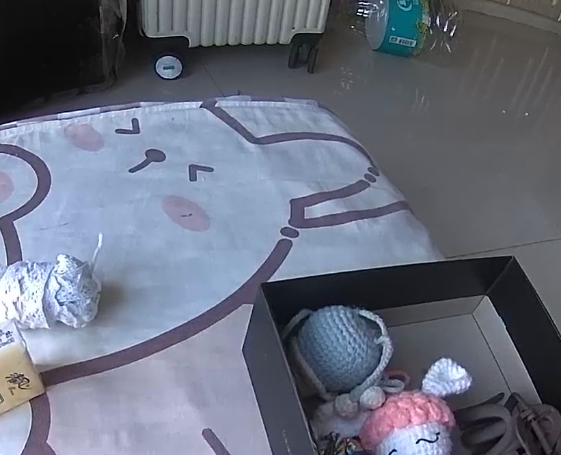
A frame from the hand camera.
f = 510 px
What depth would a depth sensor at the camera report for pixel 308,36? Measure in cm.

About 95.1 centimetres from the camera.

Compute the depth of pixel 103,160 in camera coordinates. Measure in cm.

It's roughly 43.4 centimetres from the lens.

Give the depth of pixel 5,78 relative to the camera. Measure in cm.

Maybe 69.7 centimetres.

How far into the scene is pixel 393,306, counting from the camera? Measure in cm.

I'd estimate 34.0 centimetres.

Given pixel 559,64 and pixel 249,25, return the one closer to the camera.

Pretty sure it's pixel 249,25.

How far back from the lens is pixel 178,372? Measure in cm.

Somewhere near 30.2 centimetres.

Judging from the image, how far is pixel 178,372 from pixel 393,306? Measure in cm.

My estimate is 15.1 centimetres.

